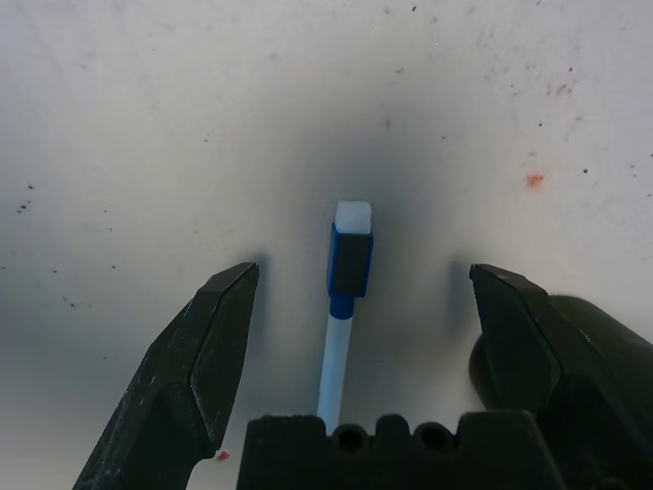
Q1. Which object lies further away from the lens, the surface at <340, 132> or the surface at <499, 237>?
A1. surface at <499, 237>

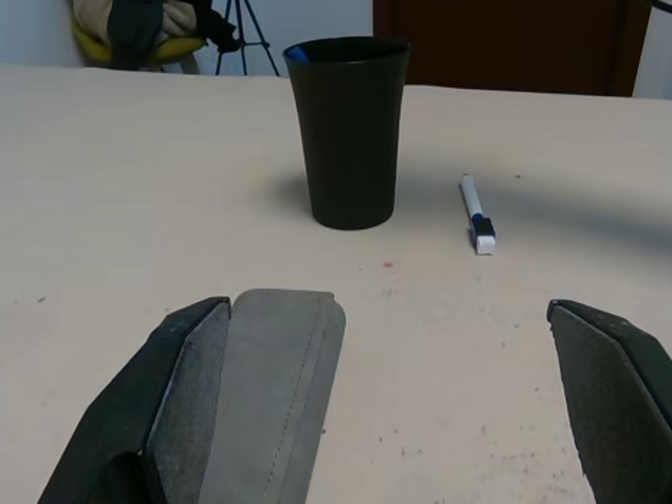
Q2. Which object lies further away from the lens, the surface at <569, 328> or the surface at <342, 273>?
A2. surface at <342, 273>

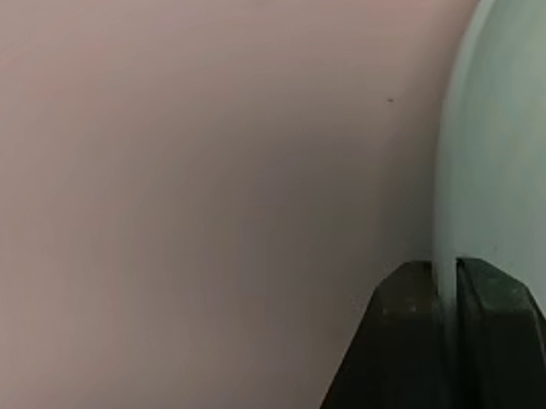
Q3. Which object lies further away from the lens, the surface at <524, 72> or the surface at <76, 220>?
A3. surface at <524, 72>

